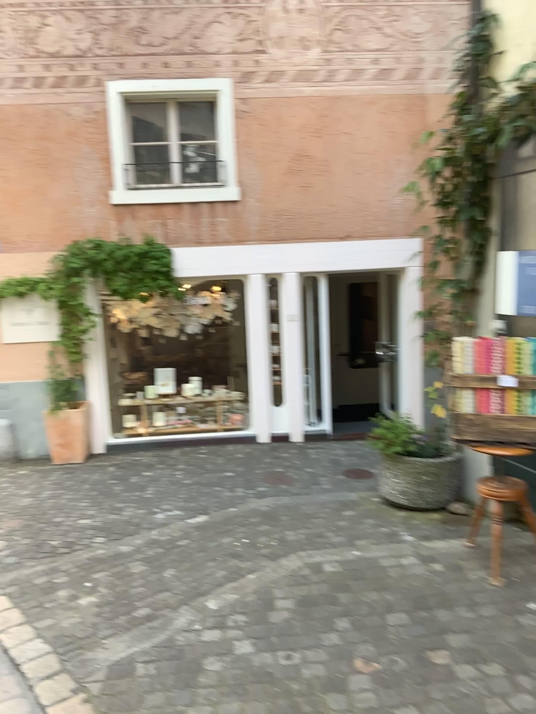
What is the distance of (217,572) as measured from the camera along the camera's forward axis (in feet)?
11.3

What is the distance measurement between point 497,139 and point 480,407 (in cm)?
212

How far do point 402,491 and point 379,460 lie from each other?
0.96 feet

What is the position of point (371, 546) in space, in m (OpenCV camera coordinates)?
(0.62, 1.17, 3.65)

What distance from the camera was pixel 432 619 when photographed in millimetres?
2723

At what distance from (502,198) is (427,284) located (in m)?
0.99

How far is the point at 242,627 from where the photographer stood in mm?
2750

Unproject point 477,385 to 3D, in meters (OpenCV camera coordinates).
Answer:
(1.06, 0.15, 3.05)

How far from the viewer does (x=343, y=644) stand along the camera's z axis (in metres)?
2.58

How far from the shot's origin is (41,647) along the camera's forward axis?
2768 millimetres

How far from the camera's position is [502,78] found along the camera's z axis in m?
4.10

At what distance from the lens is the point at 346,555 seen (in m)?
3.47

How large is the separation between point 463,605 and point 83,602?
1.95m

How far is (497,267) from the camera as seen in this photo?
4223 millimetres

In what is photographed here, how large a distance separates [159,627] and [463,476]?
2.55m

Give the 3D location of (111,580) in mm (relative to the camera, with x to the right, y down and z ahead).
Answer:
(-915, 1311, 3473)

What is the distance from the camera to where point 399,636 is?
262 cm
